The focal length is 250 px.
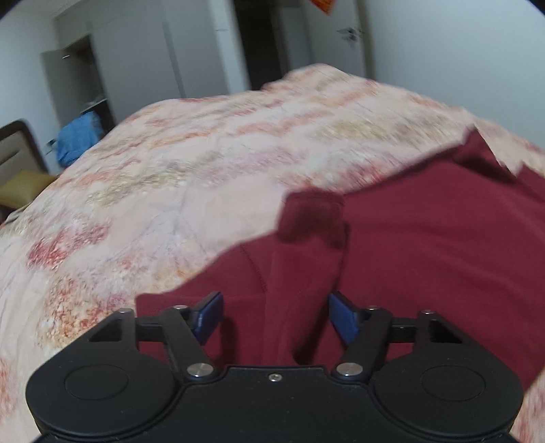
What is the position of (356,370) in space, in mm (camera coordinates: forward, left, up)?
(61, -22, -37)

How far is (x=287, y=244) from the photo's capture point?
0.677 ft

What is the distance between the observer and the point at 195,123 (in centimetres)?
85.1

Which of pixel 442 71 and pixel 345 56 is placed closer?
pixel 442 71

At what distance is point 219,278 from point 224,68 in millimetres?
2700

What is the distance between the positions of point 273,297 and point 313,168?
0.263 metres

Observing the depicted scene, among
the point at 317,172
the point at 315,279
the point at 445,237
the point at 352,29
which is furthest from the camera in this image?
the point at 352,29

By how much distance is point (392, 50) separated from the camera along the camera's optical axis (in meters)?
1.651

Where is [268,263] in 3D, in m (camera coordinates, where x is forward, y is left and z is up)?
(0.216, 0.008, -0.023)

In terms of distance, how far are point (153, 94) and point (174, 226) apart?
2.587 m

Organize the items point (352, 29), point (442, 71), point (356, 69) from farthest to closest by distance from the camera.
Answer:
point (356, 69), point (352, 29), point (442, 71)

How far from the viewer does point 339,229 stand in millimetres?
209

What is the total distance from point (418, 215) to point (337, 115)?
1.483ft

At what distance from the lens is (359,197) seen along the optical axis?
0.871 feet

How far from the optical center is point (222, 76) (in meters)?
2.233

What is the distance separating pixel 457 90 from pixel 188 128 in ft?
5.840

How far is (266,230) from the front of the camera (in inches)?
10.78

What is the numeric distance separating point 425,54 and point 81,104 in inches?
137.24

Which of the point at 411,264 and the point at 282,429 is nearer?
the point at 282,429

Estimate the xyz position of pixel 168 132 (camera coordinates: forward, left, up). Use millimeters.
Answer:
(835, 408, 386)

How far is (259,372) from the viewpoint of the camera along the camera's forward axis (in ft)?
0.204

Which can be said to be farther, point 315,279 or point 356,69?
point 356,69

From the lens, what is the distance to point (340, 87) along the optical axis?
82.6 centimetres
